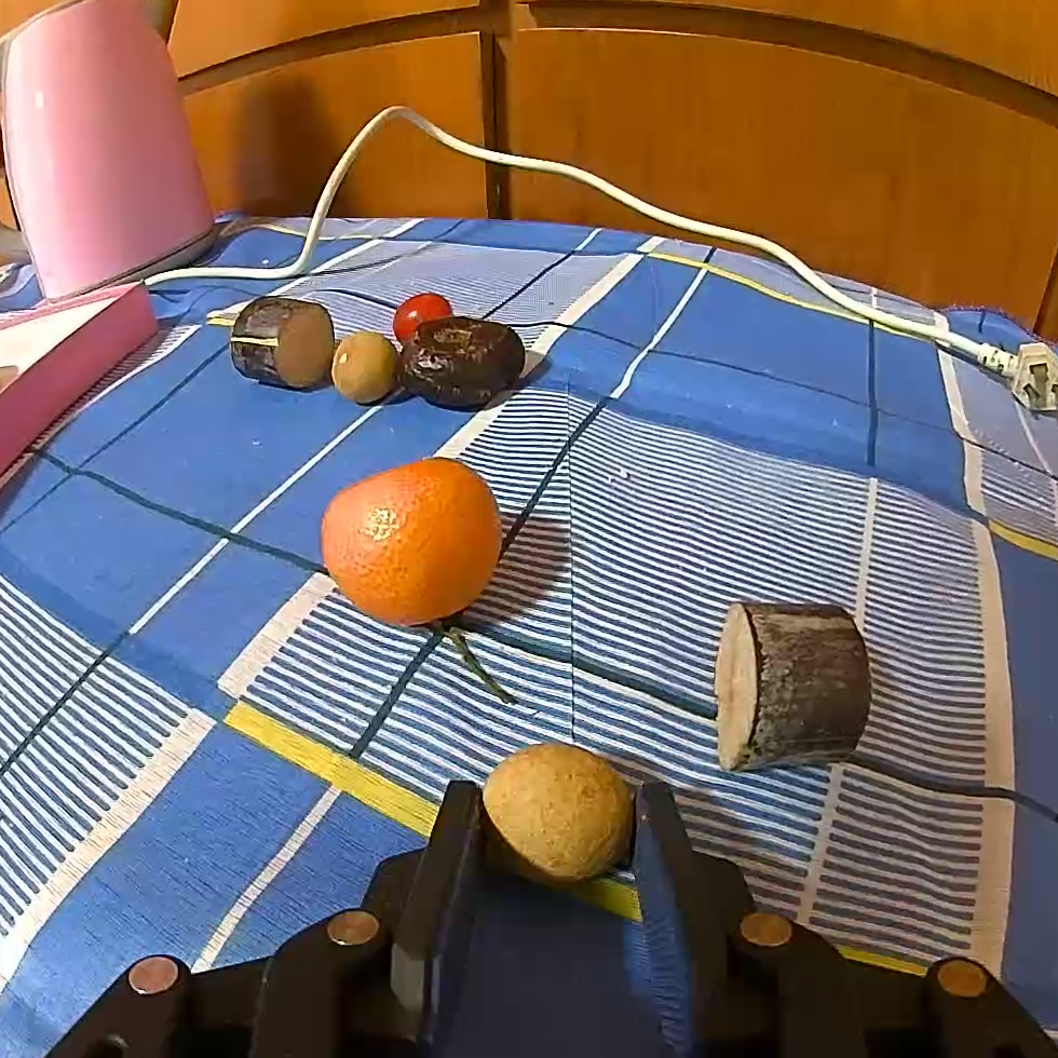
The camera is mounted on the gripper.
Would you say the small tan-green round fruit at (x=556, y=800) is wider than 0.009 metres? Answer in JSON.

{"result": true}

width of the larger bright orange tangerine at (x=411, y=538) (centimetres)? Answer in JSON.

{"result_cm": 3.9}

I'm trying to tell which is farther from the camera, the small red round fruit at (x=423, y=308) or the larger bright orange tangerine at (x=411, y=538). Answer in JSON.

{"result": "small red round fruit"}

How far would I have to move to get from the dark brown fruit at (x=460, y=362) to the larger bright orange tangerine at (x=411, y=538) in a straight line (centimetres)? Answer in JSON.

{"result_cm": 10.6}

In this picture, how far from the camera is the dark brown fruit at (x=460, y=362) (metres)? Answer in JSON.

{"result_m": 0.211}

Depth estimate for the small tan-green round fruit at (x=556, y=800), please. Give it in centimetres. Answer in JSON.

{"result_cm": 10.8}

